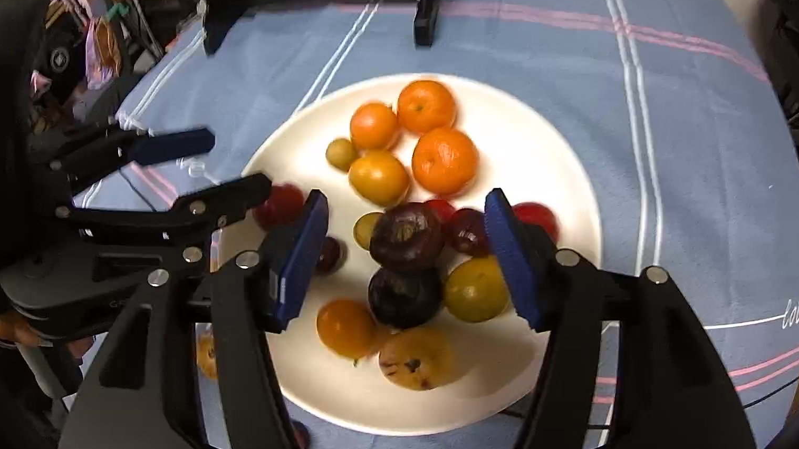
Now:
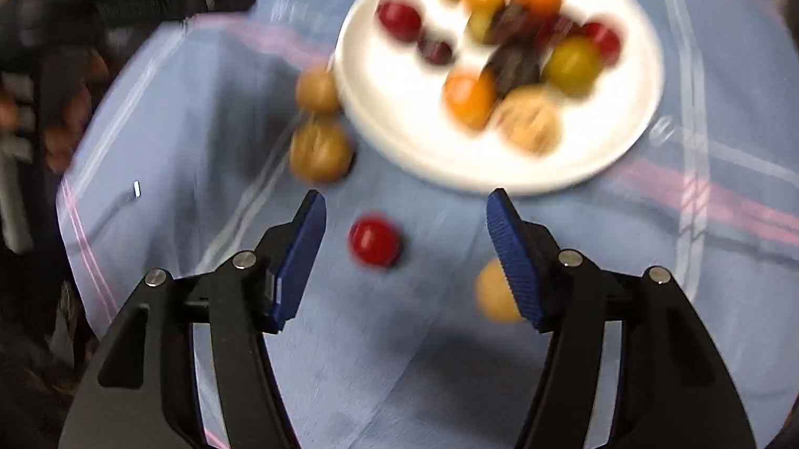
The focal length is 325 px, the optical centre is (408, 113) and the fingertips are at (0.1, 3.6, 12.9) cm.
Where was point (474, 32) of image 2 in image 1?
[360, 239]
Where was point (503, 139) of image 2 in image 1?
[389, 378]
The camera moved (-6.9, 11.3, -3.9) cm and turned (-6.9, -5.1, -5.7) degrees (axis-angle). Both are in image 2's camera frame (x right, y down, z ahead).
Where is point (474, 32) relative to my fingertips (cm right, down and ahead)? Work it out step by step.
Same point in image 1: (360, 239)
Lens distortion: small
Corrected for the turn = (360, 239) rotated by (6.9, 5.1, 5.7) degrees = (381, 191)
Disparity in y = 191 - 32 = 159 px
Pixels from centre = 191 - 113 = 78 px
Depth = (focal length * move down - pixels from centre * move ahead) / disparity = (325 * 11.3 - 78 * (-3.9)) / 159 = (3672.5 - (-304.2)) / 159 = 3976.7 / 159 = 25.0 cm
Right of the camera ≈ 5.3 cm
Down from the camera ≈ -6.4 cm
Offset = (right, down, depth) - fingertips = (5.3, -6.4, 25.0) - (0.1, 3.6, 12.9) = (5.2, -10.0, 12.1) cm
Between the fingers? no
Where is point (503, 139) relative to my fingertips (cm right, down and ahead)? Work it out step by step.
Same point in image 1: (389, 378)
Lens distortion: too large to triangulate
Depth ≈ 19.2 cm
Right of the camera ≈ 5.8 cm
Down from the camera ≈ 1.6 cm
Offset = (right, down, depth) - fingertips = (5.8, 1.6, 19.2) - (0.1, 3.6, 12.9) = (5.7, -2.0, 6.3) cm
Between the fingers? no
